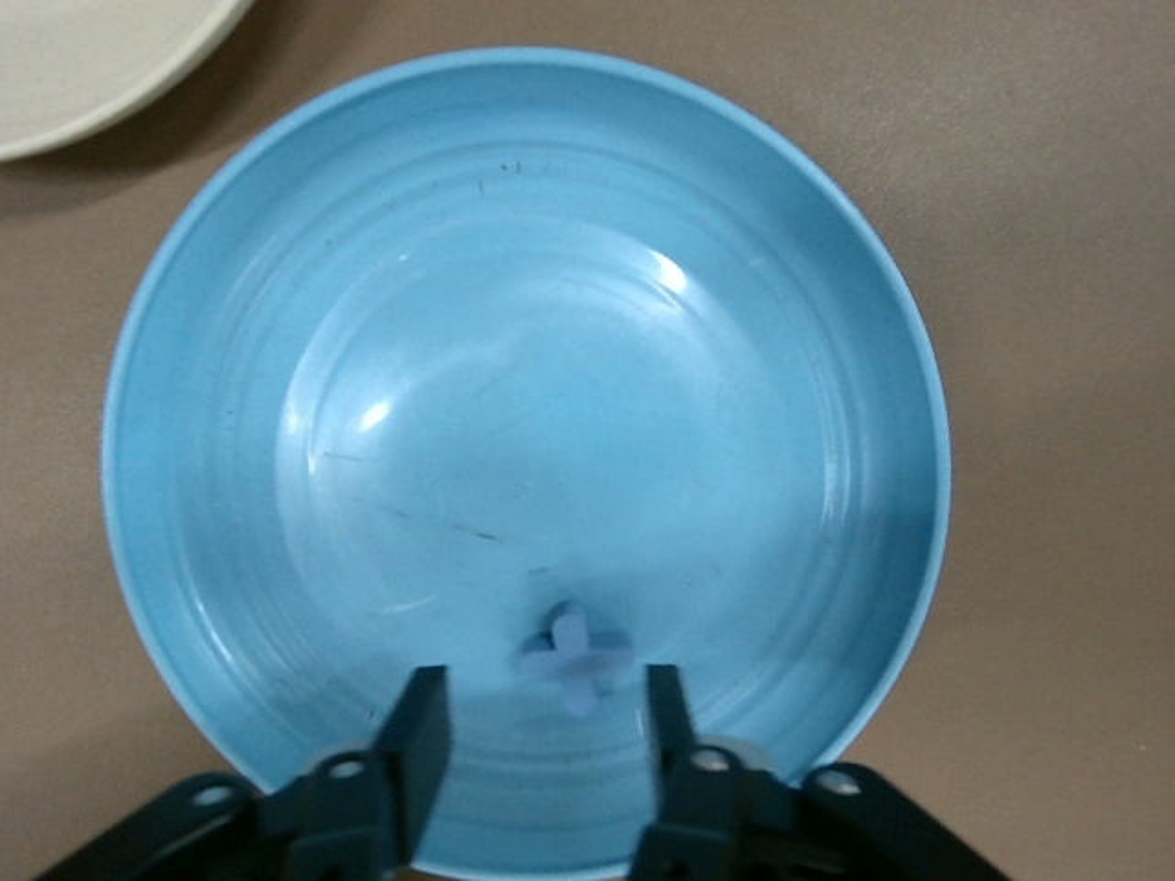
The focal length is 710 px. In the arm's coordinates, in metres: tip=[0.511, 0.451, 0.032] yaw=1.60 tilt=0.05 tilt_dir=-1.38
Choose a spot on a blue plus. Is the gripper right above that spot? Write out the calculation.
Blue plus: at (575, 652)
Where the gripper would land: (554, 657)
Offset right in the picture ≈ 0.005 m
Offset up in the picture ≈ 0.001 m
Picture right, in the arm's axes = (cos(yaw), sin(yaw)) = (cos(1.60), sin(1.60)) = (-0.029, 1.000)
Picture up, in the arm's axes = (-sin(yaw), cos(yaw)) = (-1.000, -0.029)
Move = offset right × picture right + offset up × picture up = 0.005 × (-0.029, 1.000) + 0.001 × (-1.000, -0.029) = (-0.001, 0.005) m
Target = tip + move = (0.511, 0.451) + (-0.001, 0.005) = (0.510, 0.456) m
Length of the move = √((-0.001)² + 0.005²) = 0.005 m
Lined up (within 0.02 m)? 0.005 < 0.02, so yes
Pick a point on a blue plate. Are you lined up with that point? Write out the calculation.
Blue plate: at (535, 329)
Where the gripper would land: (554, 657)
Offset right in the picture ≈ -0.003 m
Offset up in the picture ≈ 0.086 m
Picture right, in the arm's axes = (cos(yaw), sin(yaw)) = (cos(1.60), sin(1.60)) = (-0.029, 1.000)
Picture up, in the arm's axes = (-sin(yaw), cos(yaw)) = (-1.000, -0.029)
Move = offset right × picture right + offset up × picture up = -0.003 × (-0.029, 1.000) + 0.086 × (-1.000, -0.029) = (-0.086, -0.005) m
Target = tip + move = (0.511, 0.451) + (-0.086, -0.005) = (0.425, 0.446) m
Length of the move = √((-0.086)² + (-0.005)²) = 0.086 m
Lined up (within 0.02 m)? 0.086 ≥ 0.02, so no
